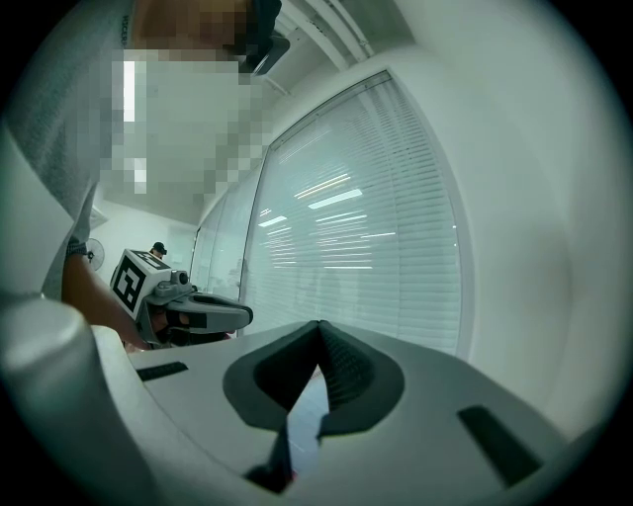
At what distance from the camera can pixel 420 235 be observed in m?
0.339

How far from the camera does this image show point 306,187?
26.77 inches

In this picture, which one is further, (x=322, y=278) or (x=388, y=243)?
(x=322, y=278)

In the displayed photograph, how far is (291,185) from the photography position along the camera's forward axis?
2.517ft

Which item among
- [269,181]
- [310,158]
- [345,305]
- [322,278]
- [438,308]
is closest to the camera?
[438,308]

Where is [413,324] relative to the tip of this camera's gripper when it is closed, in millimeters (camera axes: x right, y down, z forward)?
(248, 133, 203)

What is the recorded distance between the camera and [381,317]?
36.8cm

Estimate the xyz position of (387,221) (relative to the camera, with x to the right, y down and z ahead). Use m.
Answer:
(0.204, -0.082, 0.406)

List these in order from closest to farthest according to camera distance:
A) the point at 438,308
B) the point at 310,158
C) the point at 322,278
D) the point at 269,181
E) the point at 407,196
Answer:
the point at 438,308 < the point at 407,196 < the point at 322,278 < the point at 310,158 < the point at 269,181

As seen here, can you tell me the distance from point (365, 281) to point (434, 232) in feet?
0.750

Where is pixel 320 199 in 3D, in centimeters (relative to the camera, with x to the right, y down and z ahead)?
(1.8, -21.1, 60.1)

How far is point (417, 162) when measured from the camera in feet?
1.184

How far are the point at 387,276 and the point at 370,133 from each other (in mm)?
548

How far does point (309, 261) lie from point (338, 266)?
138mm

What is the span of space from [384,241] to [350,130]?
1.770 feet

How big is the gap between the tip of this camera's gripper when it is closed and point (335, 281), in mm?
390

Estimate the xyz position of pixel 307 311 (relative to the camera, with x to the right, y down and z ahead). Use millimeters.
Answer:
(-36, 233, 537)

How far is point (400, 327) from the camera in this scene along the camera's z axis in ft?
1.084

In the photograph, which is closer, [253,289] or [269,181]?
[253,289]

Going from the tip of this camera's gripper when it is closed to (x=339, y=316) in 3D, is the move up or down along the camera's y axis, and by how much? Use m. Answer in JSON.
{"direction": "down", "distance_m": 0.161}

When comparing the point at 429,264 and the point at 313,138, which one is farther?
the point at 313,138

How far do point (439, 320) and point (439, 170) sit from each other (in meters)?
0.391

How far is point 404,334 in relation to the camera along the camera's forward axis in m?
0.320

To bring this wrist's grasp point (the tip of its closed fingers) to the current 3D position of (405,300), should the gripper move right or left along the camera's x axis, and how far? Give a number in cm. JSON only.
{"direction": "right", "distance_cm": 23.1}

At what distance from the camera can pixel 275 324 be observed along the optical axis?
2.100 ft

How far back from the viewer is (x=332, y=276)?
19.61 inches

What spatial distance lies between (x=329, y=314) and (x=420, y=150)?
605 millimetres
